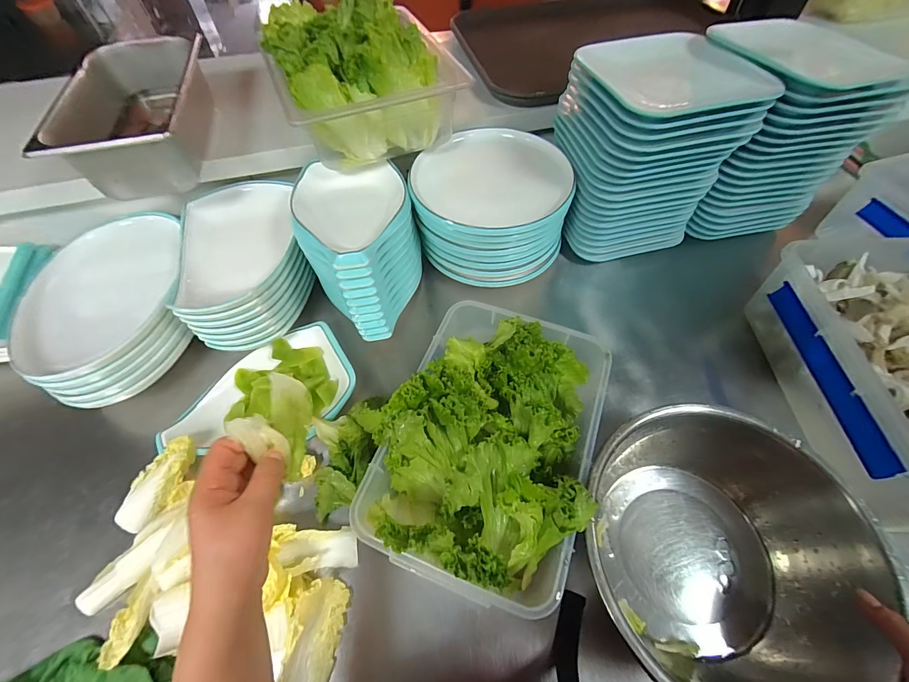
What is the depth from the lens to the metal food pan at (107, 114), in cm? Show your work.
Edges: (23, 148), (206, 147)
True size across the view ≈ 29.2 cm
Size in the image = √((206 - 23)² + (148 - 147)²) = 183 px
Focal length ≈ 380 px
Depth = focal length · true size / size in the image = 380 · 29.2 / 183 = 60.6 cm
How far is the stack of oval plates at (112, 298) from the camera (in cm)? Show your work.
Edges: (105, 223), (105, 407)
True size across the view ≈ 28.5 cm
Size in the image = 407 - 223 = 184 px
Depth = focal length · true size / size in the image = 380 · 28.5 / 184 = 58.9 cm
